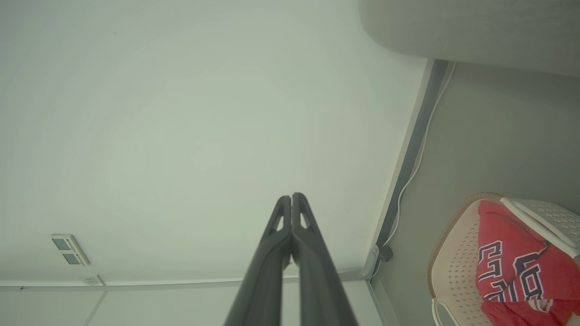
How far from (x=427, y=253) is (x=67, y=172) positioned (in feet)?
4.058

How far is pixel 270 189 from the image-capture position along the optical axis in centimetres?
83.0

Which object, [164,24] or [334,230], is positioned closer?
[164,24]

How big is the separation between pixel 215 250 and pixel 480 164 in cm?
96.2

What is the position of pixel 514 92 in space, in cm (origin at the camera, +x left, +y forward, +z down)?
(-48.7, 45.9, -18.8)

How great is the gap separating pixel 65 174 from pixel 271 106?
0.731 meters

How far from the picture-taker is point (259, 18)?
0.565 m

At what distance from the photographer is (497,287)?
0.334 meters

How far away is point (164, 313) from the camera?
3.084 feet

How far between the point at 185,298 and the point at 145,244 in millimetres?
308

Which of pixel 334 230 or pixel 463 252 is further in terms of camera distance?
pixel 334 230

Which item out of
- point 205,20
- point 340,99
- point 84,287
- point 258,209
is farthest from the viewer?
point 84,287

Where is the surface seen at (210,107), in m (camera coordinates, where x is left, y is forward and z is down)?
(0.233, 0.665, -0.217)

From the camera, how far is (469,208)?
418 millimetres

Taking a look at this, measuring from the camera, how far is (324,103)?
692 mm

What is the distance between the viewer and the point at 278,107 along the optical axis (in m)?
0.684

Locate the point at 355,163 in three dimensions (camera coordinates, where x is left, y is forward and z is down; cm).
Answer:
(-24.0, 81.0, -5.9)

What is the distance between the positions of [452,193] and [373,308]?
2.076 ft

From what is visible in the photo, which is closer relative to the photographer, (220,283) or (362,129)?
(362,129)

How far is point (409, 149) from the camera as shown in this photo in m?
0.790

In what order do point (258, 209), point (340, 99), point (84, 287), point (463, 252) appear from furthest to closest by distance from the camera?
point (84, 287)
point (258, 209)
point (340, 99)
point (463, 252)

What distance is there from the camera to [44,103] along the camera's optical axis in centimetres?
61.2

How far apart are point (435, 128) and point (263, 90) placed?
55.7cm
